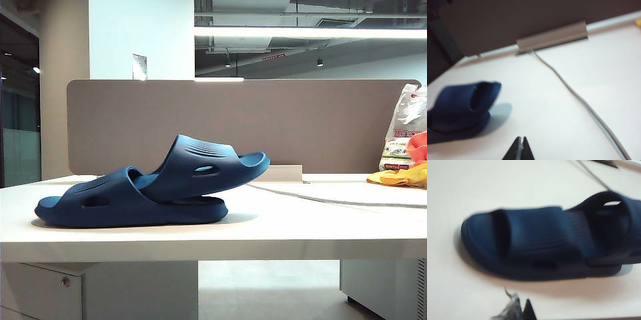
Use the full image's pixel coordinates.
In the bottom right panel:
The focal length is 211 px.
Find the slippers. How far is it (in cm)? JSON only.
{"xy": [567, 238], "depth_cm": 28.9}
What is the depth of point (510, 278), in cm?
28.6
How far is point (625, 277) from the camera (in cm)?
37.4
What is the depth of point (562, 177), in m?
0.57
